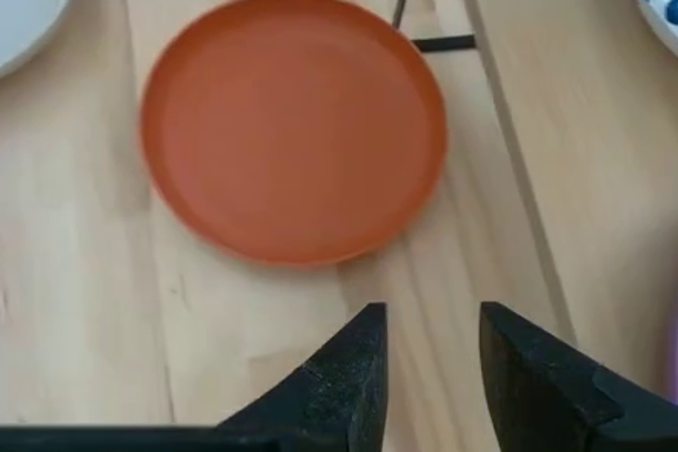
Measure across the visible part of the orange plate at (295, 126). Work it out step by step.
Actual size ≈ 19.8 cm
Edges: (140, 129), (446, 129)
Size in pixels = 446 − 140 = 306 px
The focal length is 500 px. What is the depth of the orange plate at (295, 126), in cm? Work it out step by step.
Distance = focal length × actual size / size in pixels = 500 × 19.8 / 306 = 32.4 cm
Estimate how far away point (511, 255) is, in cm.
35.3
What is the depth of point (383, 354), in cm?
9.0
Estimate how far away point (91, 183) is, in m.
0.323
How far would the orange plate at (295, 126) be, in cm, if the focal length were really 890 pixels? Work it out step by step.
Distance = focal length × actual size / size in pixels = 890 × 19.8 / 306 = 57.6 cm
